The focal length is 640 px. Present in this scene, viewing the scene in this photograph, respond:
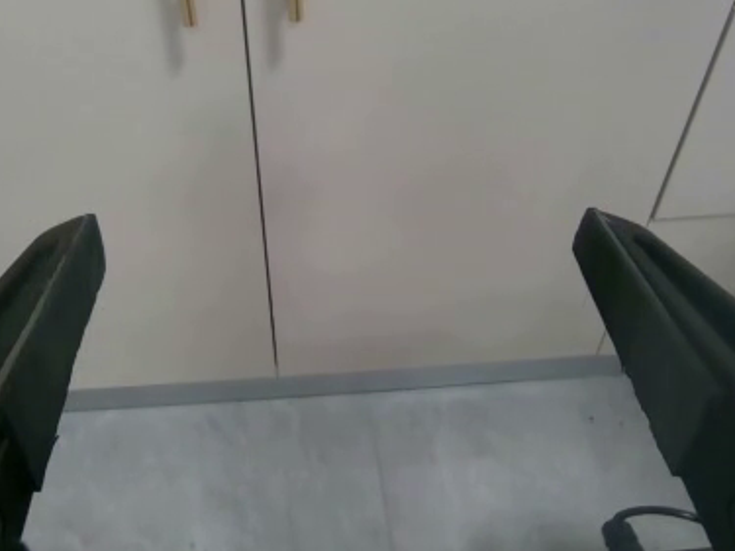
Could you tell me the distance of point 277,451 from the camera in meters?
0.853

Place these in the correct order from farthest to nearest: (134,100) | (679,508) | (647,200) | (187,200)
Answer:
(679,508) → (647,200) → (187,200) → (134,100)

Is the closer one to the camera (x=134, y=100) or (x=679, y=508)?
(x=134, y=100)

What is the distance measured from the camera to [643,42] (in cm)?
58.3

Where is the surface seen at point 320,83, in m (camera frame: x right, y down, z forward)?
(-0.043, -0.169, 0.561)

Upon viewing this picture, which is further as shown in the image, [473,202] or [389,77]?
[473,202]

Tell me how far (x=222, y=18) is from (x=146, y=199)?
0.194 metres

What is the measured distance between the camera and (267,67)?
1.784 ft

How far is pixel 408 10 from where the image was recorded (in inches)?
20.92

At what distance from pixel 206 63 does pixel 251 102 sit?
0.054 meters

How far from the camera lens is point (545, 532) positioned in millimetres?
791

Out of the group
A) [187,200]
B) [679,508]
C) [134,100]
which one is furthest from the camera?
[679,508]

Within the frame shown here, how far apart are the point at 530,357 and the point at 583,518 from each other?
7.84 inches

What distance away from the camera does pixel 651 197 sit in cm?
70.5

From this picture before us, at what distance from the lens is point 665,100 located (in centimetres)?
62.7

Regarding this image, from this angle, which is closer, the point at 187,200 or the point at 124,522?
the point at 187,200

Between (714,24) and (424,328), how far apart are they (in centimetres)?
41.9

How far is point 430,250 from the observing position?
709 millimetres

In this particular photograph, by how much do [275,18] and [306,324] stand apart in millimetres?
359

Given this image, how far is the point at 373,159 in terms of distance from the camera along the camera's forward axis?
2.039 feet

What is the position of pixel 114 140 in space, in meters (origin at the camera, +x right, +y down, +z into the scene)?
(-0.232, -0.123, 0.563)

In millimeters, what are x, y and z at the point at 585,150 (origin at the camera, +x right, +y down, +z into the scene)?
(209, -122, 650)

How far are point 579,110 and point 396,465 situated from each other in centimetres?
48.7
